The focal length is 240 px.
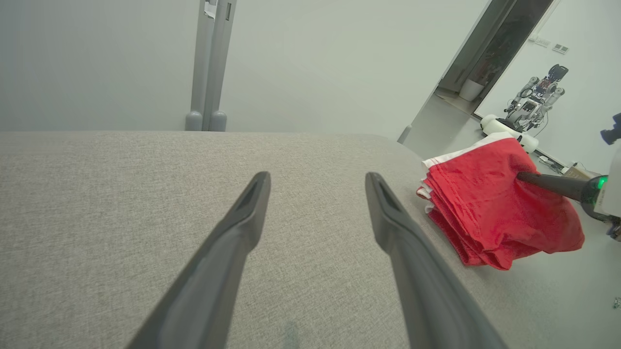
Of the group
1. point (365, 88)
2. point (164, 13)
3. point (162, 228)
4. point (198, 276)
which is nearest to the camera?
point (198, 276)

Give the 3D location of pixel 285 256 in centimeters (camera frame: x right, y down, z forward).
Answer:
(-2.0, 7.6, 20.3)

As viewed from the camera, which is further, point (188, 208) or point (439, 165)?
point (439, 165)

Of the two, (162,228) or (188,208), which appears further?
(188,208)

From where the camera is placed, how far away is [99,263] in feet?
0.49

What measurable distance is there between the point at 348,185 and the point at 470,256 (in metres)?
0.17

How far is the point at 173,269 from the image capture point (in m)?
0.16

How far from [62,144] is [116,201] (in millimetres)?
105

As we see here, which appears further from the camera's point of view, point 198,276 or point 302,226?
point 302,226

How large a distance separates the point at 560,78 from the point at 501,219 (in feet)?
11.36

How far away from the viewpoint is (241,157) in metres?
0.30

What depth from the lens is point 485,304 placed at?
0.25 meters

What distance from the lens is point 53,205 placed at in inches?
6.59

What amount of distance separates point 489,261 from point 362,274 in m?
0.18

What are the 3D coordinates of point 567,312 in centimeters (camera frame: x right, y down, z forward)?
(35.4, 19.8, 29.7)

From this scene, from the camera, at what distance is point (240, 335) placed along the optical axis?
14.8cm

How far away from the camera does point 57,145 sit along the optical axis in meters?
0.22

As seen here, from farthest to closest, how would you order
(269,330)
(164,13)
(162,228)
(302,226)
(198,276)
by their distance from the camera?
(164,13) → (302,226) → (162,228) → (269,330) → (198,276)

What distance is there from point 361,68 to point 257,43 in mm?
363

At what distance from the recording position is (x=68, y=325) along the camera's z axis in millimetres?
120

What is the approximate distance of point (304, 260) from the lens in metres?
0.21

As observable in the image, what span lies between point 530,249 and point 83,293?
43.4 cm

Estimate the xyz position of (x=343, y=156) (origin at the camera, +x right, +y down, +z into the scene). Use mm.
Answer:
(57, -19, 401)
